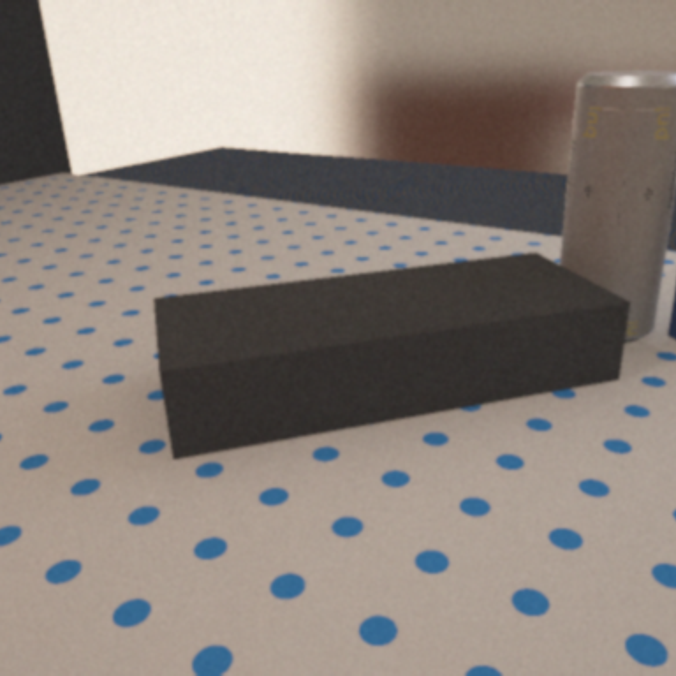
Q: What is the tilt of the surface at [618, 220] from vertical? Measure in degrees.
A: approx. 0 degrees
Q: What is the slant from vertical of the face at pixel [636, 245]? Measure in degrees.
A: approx. 0 degrees
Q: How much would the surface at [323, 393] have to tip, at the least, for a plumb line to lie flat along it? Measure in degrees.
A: approx. 0 degrees
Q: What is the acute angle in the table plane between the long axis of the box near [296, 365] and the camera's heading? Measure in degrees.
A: approx. 76 degrees
